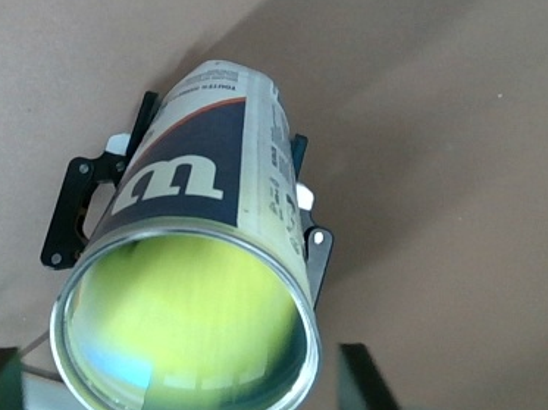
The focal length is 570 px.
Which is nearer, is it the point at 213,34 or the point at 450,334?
the point at 213,34

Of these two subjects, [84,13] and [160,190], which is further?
[84,13]

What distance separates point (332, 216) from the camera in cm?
38.2

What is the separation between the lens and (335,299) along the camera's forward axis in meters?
0.41

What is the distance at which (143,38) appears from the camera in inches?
12.55

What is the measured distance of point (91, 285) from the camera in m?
0.17

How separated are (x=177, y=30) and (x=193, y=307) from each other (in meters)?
0.19

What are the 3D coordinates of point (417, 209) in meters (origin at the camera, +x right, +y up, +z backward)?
(0.093, -0.002, -0.382)

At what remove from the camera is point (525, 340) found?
0.44 m

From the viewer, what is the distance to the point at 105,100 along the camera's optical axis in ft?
1.10

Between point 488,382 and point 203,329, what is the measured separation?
346 mm

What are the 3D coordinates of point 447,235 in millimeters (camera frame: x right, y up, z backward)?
(114, -19, -392)

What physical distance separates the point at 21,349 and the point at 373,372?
14.35 inches

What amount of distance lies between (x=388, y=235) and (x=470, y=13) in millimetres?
150

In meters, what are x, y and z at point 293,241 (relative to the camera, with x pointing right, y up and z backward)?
(0.005, -0.010, -0.157)

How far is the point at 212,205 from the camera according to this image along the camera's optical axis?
0.15 meters

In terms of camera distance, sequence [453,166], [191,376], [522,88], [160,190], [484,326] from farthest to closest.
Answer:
[484,326] → [453,166] → [522,88] → [191,376] → [160,190]

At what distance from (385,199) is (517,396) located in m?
0.20

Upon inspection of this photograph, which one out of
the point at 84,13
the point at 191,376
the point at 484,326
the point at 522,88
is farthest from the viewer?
the point at 484,326

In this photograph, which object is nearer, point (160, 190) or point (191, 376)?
point (160, 190)

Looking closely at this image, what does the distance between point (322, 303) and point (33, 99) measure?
24.0 centimetres

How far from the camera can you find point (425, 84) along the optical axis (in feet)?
1.11

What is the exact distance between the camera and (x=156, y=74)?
0.33m
